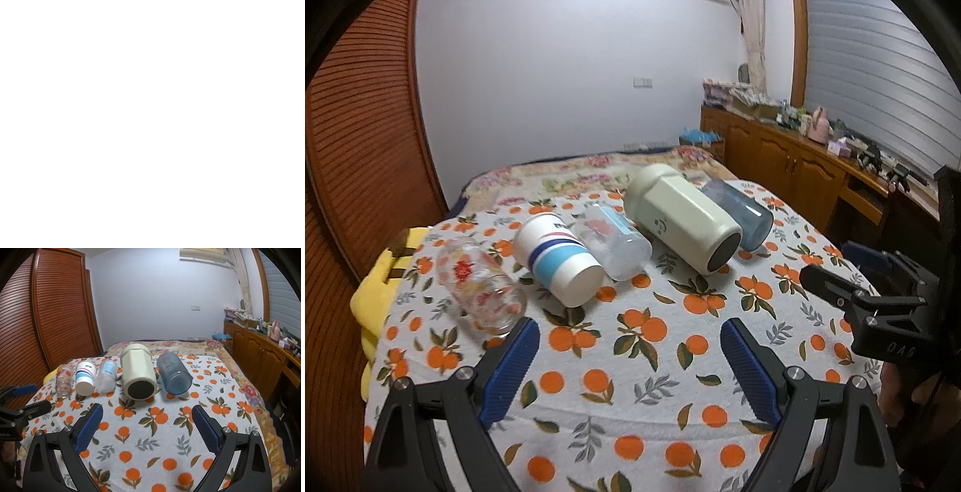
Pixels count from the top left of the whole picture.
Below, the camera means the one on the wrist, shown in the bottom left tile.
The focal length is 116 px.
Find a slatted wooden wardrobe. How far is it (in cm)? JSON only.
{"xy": [56, 313], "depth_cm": 66.6}
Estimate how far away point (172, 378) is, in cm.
22.8
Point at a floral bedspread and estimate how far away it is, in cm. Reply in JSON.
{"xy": [188, 345], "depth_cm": 123.5}
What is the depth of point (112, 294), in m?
1.777
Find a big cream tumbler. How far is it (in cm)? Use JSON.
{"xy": [138, 372], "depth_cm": 22.3}
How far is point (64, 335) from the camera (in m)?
0.818
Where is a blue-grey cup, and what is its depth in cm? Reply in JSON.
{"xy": [174, 373], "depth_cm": 23.2}
